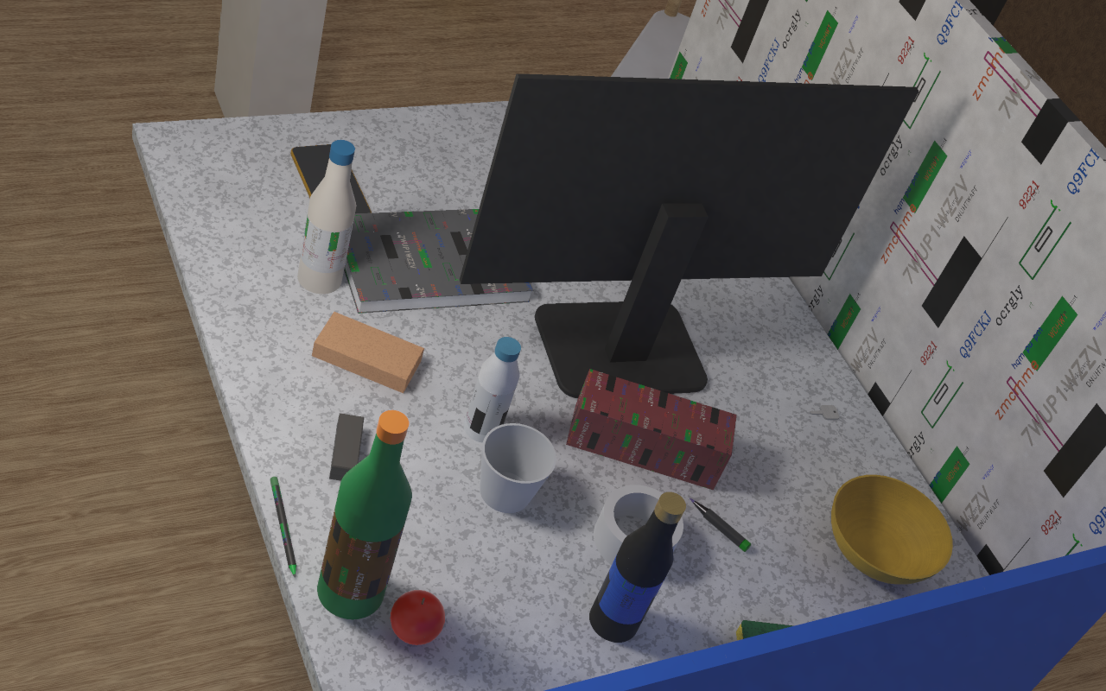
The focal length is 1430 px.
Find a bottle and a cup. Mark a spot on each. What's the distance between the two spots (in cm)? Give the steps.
Bottle: at (329, 224), depth ≈ 183.4 cm
Cup: at (515, 462), depth ≈ 177.8 cm
Difference across the image ≈ 38.5 cm
Depth difference = 183.4 − 177.8 = 5.6 cm
Total distance = √(difference across the image² + depth difference²) = √(38.5² + 5.6²) = 38.9 cm
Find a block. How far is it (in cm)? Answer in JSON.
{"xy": [346, 445], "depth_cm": 172.6}
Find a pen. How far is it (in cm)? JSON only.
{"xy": [283, 524], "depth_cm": 164.7}
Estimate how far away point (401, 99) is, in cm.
336.7
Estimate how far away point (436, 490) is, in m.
1.75
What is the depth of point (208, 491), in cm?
248.5
